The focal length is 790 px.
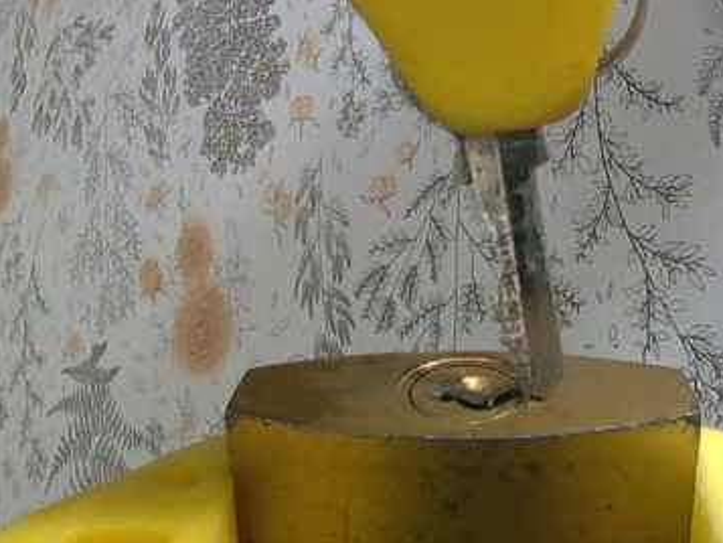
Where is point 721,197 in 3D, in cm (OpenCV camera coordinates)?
(11.2, -2.2, 23.2)

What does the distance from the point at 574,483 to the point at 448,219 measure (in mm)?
236

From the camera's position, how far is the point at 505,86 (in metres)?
0.071

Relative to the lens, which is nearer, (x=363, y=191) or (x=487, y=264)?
(x=487, y=264)

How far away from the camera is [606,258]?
0.258 meters

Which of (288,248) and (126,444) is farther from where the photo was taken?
(126,444)

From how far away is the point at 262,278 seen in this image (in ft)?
1.243

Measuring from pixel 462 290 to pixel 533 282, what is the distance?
0.218 metres

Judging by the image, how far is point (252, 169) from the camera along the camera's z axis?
0.393 m

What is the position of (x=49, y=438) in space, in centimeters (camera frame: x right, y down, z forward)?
(-17.9, 9.6, 49.3)

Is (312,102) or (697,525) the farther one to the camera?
(312,102)

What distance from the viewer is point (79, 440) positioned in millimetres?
470

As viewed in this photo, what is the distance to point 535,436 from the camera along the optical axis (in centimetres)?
7.4

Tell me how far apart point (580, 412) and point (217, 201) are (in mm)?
348

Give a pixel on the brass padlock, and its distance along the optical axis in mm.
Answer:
(460, 515), 77 mm

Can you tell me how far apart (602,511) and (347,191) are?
11.05 inches

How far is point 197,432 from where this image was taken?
399mm

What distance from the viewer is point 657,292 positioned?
245mm
